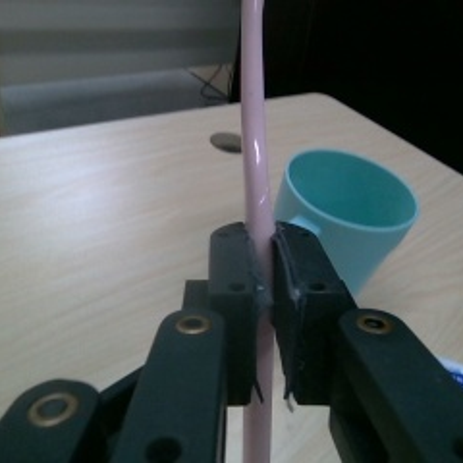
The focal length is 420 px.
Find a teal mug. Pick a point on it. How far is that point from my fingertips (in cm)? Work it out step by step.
Where the fingertips would meet: at (258, 255), depth: about 11.2 cm
Teal mug: at (344, 197), depth: about 30.9 cm
Forward = object depth - fingertip depth = 30.9 - 11.2 = 19.7 cm
Right of the fingertips: about 8.2 cm
Down from the fingertips: about -3.1 cm
Distance = sqrt(forward^2 + right^2 + down^2) = sqrt(19.7^2 + 8.2^2 + (-3.1)^2) = 21.6 cm
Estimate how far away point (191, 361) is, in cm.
6.2
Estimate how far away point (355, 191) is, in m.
0.303
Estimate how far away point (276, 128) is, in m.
0.531
